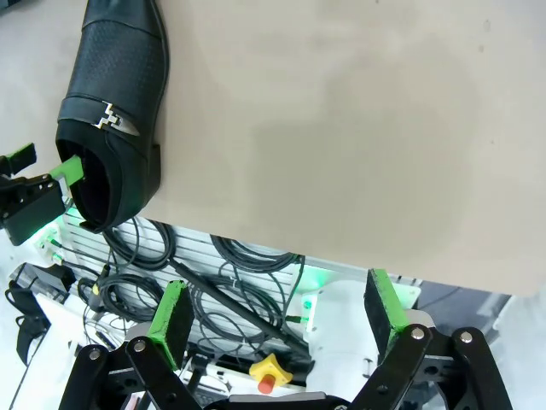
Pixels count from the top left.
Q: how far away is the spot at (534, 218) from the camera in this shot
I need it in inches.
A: 10 inches
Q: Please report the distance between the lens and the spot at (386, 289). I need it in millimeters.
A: 112 millimeters
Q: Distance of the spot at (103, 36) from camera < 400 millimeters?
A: Yes
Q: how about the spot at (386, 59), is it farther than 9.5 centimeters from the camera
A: Yes
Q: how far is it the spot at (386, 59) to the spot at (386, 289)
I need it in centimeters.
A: 20 centimeters
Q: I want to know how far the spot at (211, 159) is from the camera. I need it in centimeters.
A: 32 centimeters
